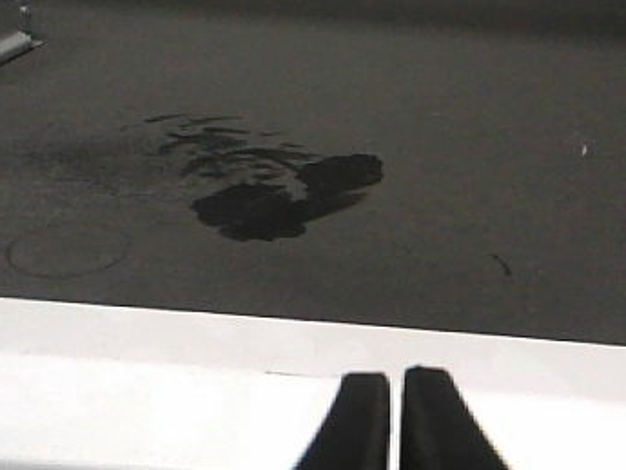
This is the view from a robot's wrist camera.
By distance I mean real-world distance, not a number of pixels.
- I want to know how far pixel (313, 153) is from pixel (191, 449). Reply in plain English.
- Between pixel (313, 153) and pixel (191, 449), the distance is 239 millimetres.
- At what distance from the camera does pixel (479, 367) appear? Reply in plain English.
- The distance between the lens and pixel (479, 367) is 250 millimetres.
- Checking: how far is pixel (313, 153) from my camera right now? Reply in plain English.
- From the lens, pixel (313, 153) is about 449 millimetres away.
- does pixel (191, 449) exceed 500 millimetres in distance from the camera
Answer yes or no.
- no
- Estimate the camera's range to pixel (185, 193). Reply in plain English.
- Pixel (185, 193) is at a depth of 404 millimetres.
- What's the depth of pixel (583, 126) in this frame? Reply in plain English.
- The scene depth at pixel (583, 126) is 490 millimetres.
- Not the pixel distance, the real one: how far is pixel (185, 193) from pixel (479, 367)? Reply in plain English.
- The direct distance between pixel (185, 193) and pixel (479, 367) works out to 193 millimetres.
